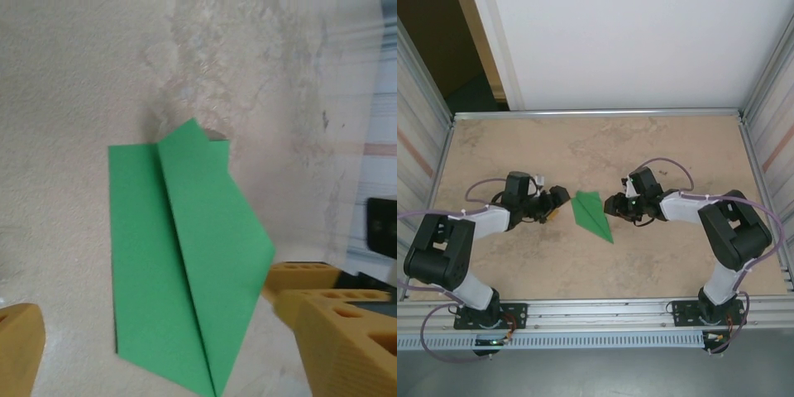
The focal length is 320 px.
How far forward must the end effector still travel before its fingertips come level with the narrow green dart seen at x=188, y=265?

3in

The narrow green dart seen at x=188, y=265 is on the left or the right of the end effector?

right

